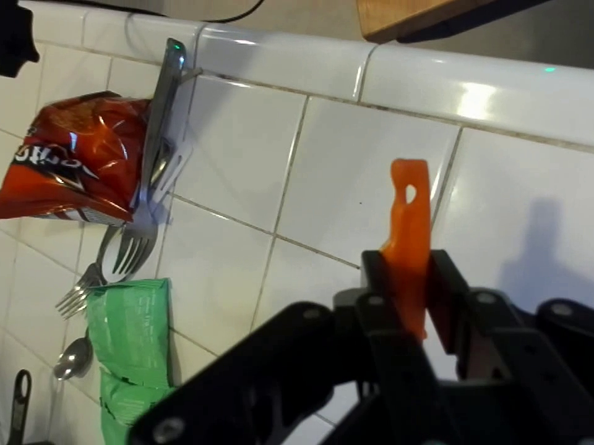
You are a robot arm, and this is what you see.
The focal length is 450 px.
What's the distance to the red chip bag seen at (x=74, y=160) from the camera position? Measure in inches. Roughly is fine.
15 in

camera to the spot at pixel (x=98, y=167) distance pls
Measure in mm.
392 mm

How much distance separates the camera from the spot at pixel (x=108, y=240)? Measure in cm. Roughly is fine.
44 cm

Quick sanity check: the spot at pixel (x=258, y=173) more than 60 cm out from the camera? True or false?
False

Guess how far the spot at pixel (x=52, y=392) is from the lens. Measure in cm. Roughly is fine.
52 cm

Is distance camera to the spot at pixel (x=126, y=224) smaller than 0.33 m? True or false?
False

